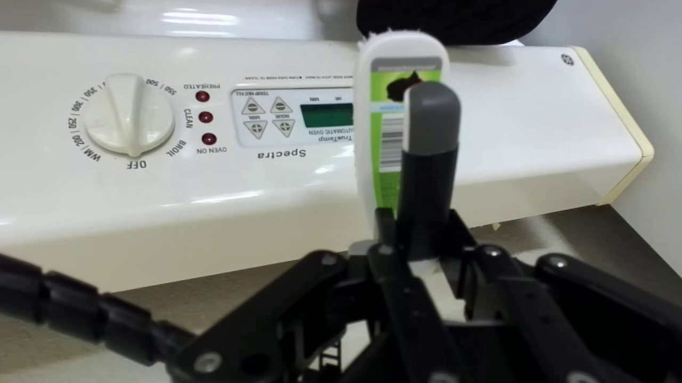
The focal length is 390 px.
**Give the depth of the brush seen at (386,122) relative to the camera. Answer in cm.**
about 15.8 centimeters

**The brush seen at (386,122) to the surface at (397,95), how far? Answer in cm.**
about 1.1 centimeters

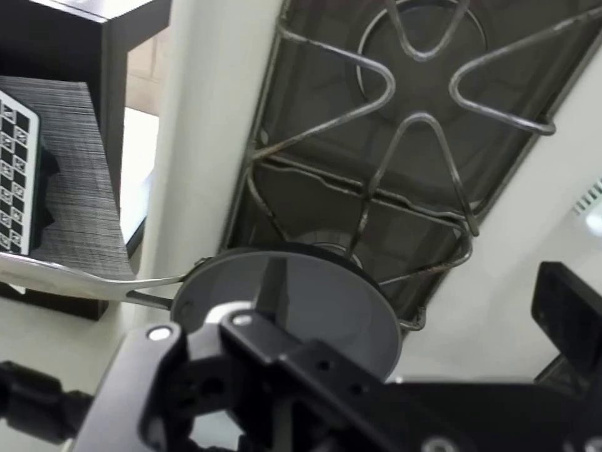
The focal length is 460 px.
**Give the depth of the dark skillet seen at (338,307) relative to the camera. Answer in cm.**
about 43.1 centimeters

**The surface at (35,341) to the surface at (471,227), how far? Answer in cm.**
about 70.0 centimeters

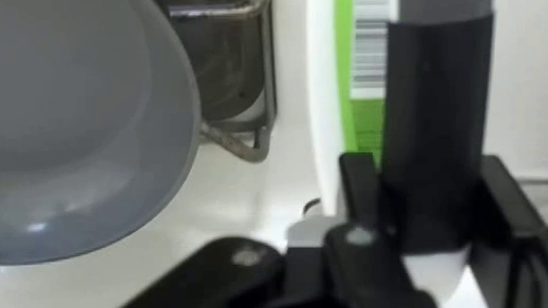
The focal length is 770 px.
**Give the depth of the surface at (423,104) relative to the camera. Answer in cm.**
about 14.1 centimeters

**The surface at (223,77) to the surface at (260,253), how far? Answer in cm.**
about 31.9 centimeters

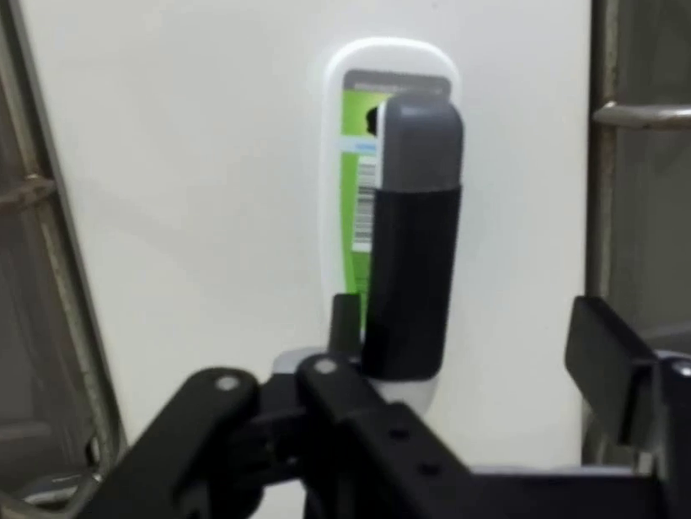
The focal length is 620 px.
**Give the depth of the black handle seen at (414,279) relative to the camera. Answer in cm.**
about 14.5 centimeters

**The surface at (297,251) to the black handle seen at (414,279), how far? Answer in cm.**
about 6.3 centimeters

